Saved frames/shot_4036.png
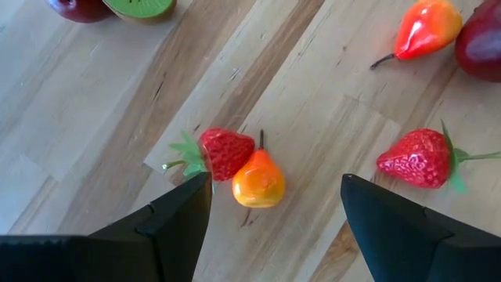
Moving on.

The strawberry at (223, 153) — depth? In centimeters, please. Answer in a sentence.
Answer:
I'd say 14.3 cm.
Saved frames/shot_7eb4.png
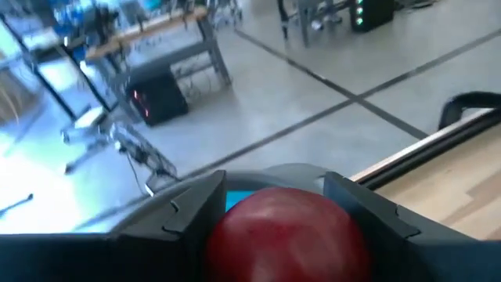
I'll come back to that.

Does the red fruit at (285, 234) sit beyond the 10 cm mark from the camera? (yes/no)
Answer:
No.
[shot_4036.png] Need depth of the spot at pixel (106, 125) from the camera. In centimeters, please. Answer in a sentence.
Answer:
That's 18.4 cm.
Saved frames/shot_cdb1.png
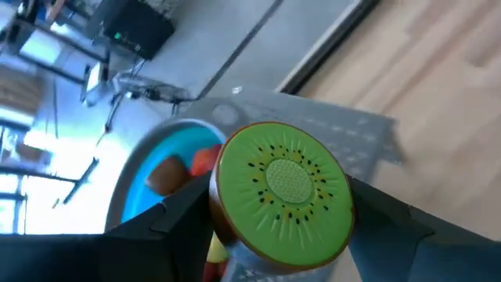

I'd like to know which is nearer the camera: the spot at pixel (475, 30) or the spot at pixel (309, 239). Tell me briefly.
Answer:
The spot at pixel (309, 239), by the look of it.
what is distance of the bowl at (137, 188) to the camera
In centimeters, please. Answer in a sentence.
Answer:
The camera is 30.8 cm from the bowl at (137, 188).
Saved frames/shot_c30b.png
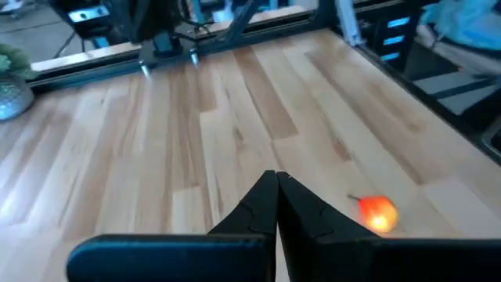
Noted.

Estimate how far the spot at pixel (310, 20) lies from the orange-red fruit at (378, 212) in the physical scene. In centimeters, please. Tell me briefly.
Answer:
Just about 47.6 cm.
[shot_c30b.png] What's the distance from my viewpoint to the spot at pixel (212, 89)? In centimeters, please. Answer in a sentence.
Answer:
I'd say 45.7 cm.
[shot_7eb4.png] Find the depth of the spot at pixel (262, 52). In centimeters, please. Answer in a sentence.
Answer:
The spot at pixel (262, 52) sits about 370.7 cm away.
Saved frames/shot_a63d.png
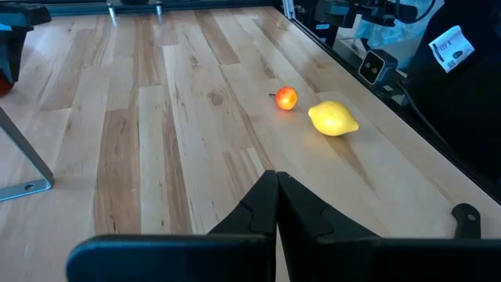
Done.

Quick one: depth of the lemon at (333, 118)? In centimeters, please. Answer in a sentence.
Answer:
I'd estimate 31.3 cm.
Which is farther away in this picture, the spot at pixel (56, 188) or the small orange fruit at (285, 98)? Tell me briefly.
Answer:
The small orange fruit at (285, 98).
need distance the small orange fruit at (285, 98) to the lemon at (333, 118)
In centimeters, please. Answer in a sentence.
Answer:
I get 7.6 cm.
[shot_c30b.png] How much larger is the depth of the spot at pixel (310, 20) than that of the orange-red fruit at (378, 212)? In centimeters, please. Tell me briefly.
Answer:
About 33.7 cm further away.
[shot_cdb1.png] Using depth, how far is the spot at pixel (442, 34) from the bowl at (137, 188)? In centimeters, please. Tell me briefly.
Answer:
Around 44.5 cm, point to point.
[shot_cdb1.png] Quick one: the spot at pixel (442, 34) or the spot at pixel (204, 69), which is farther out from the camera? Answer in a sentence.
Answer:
The spot at pixel (204, 69) lies farther out.
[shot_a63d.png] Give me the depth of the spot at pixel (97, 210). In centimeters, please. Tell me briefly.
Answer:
24.1 cm.
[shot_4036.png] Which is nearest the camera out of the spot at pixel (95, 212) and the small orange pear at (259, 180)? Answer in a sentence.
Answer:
It looks like the small orange pear at (259, 180) is nearer.
